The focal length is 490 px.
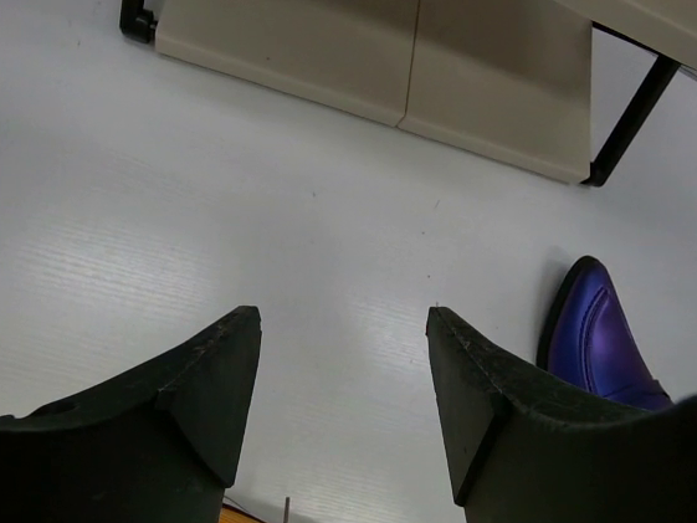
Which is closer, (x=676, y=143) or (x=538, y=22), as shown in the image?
(x=538, y=22)

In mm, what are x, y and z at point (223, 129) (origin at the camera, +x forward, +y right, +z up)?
(435, -111, 117)

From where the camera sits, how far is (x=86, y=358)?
37.1 cm

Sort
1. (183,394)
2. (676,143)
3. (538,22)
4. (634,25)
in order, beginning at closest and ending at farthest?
(183,394), (634,25), (538,22), (676,143)

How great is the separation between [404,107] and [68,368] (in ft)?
1.19

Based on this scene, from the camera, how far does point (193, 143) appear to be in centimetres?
42.4

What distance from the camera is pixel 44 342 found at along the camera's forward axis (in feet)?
1.19

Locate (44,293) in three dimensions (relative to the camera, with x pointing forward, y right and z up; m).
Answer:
(0.369, -0.229, -0.024)

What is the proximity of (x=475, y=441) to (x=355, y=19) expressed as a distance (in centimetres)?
46.0

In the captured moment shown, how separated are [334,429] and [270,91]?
1.023ft

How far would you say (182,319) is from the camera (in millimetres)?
398

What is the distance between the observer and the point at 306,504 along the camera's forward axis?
0.40m

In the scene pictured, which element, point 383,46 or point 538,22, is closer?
point 383,46

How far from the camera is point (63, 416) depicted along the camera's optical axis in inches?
2.75

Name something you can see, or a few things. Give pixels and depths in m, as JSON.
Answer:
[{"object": "table", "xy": [148, 244], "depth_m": 0.399}]

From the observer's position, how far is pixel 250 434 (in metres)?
0.40

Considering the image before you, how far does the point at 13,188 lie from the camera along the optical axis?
1.229 ft

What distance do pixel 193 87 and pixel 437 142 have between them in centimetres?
24.4
